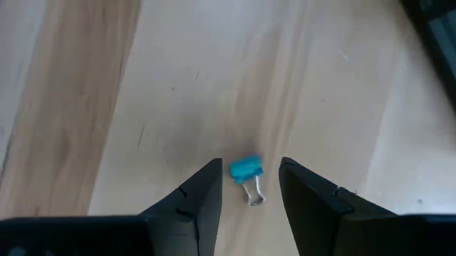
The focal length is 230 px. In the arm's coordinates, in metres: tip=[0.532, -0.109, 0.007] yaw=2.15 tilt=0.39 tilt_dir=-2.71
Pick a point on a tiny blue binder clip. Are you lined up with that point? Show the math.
Tiny blue binder clip: at (246, 169)
Where the gripper would land: (254, 167)
Offset right in the image: about -0.003 m
Offset up in the image: about -0.001 m
Image right, in the arm's axes = (cos(yaw), sin(yaw)) = (cos(2.15), sin(2.15)) = (-0.547, 0.837)
Image up, in the arm's axes = (-sin(yaw), cos(yaw)) = (-0.837, -0.547)
Move = offset right * image right + offset up * image up = -0.003 * (-0.547, 0.837) + (-0.001) * (-0.837, -0.547) = (0.002, -0.002) m
Goal = tip + move = (0.532, -0.109) + (0.002, -0.002) = (0.534, -0.111) m
Distance to move = sqrt(0.002^2 + (-0.002)^2) = 0.003 m
Lined up (within 0.02 m)? 0.003 < 0.02, so yes
